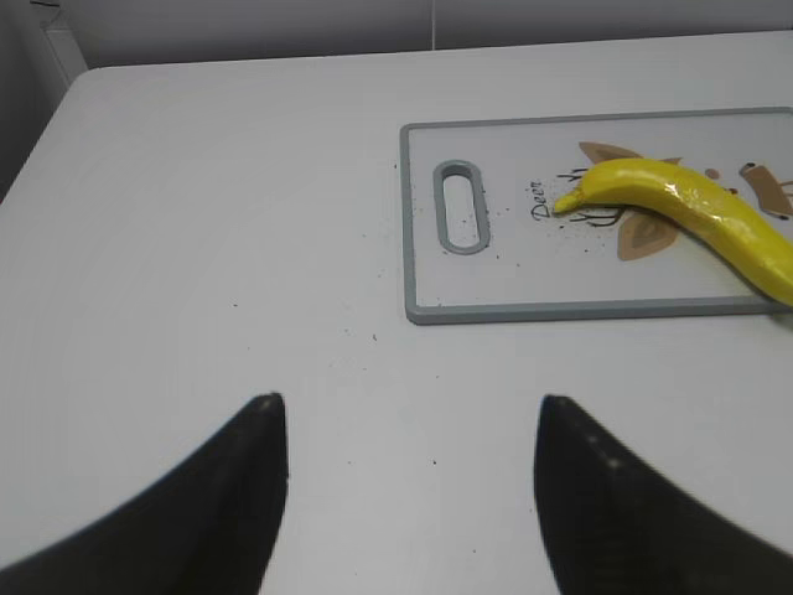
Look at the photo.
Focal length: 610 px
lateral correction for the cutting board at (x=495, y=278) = right
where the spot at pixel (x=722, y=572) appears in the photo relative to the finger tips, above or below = below
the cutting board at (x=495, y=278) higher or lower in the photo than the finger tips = higher
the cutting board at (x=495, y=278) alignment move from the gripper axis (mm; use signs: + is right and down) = 65, 82
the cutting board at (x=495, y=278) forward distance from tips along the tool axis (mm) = 313
